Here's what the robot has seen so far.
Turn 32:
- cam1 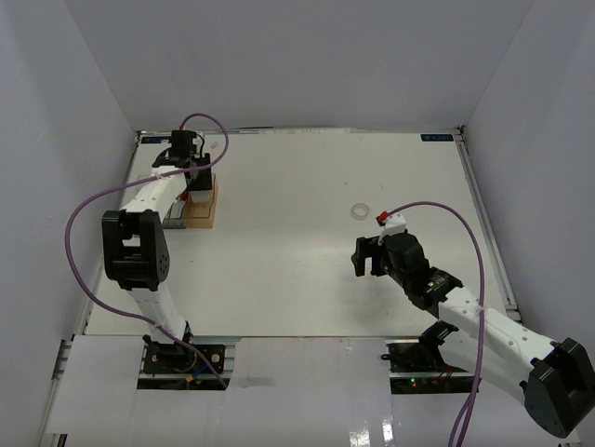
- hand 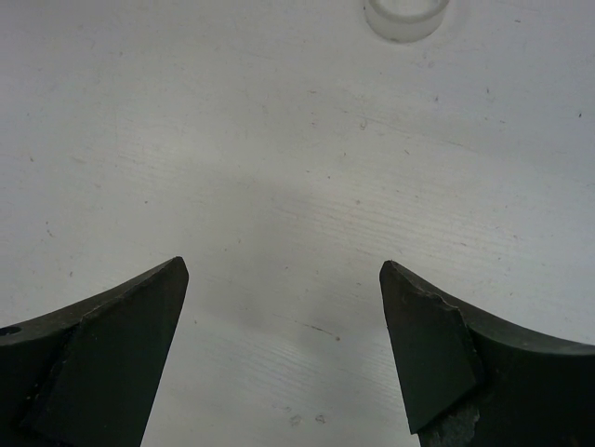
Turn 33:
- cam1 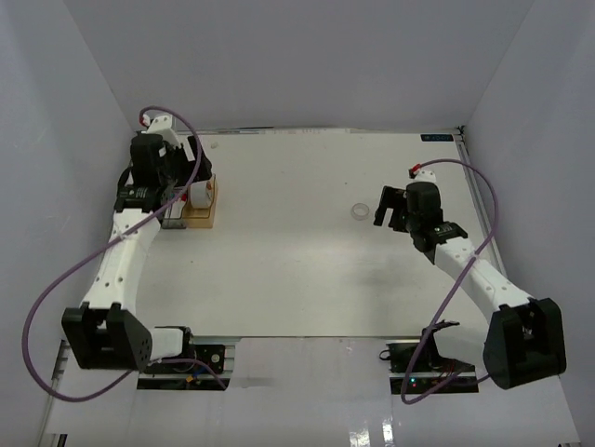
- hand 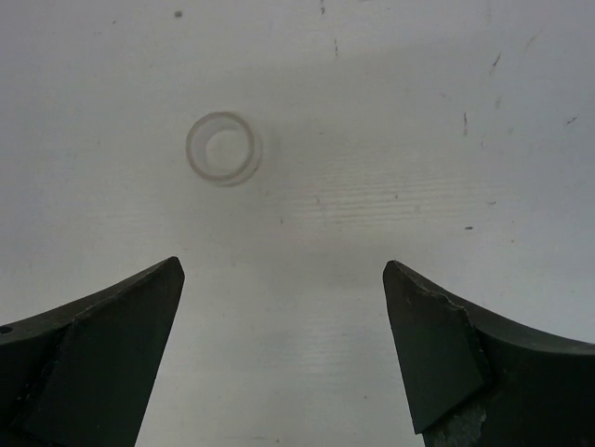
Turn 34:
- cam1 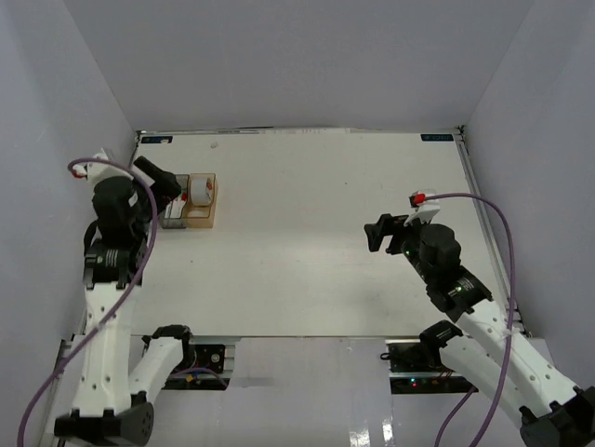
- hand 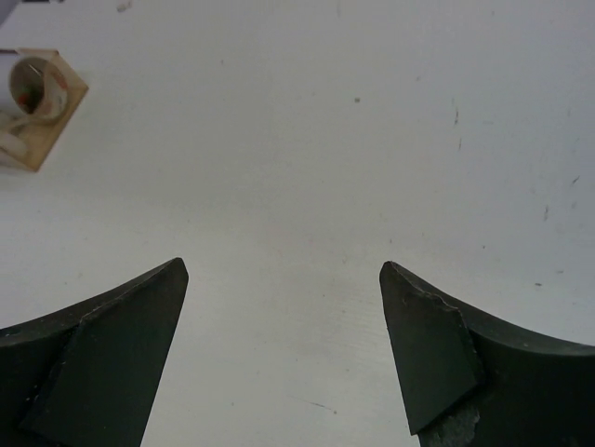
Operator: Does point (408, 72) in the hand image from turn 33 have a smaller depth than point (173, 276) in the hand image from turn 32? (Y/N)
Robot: N
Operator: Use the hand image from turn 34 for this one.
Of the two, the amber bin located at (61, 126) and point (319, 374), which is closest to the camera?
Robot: Point (319, 374)
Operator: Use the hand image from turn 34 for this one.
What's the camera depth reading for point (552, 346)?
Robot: 2.7 inches
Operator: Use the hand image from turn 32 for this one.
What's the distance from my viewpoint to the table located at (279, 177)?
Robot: 9.2 inches
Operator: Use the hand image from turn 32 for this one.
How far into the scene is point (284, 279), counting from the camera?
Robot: 8.9 inches
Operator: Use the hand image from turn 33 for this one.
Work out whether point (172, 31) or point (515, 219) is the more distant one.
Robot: Point (172, 31)
